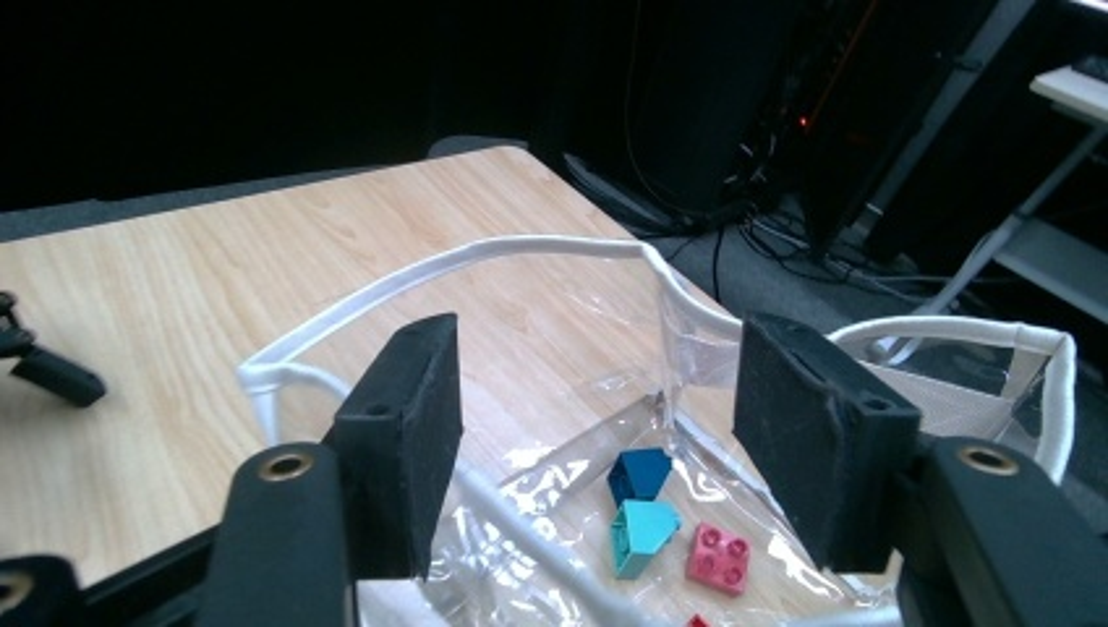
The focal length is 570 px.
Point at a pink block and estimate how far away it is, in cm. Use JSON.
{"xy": [717, 555], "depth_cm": 32.7}
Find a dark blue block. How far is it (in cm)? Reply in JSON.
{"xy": [641, 474], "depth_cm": 33.5}
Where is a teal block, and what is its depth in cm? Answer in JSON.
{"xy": [641, 534], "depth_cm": 30.6}
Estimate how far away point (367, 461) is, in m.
0.069
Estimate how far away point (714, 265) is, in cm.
174.8
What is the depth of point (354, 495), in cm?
7.0
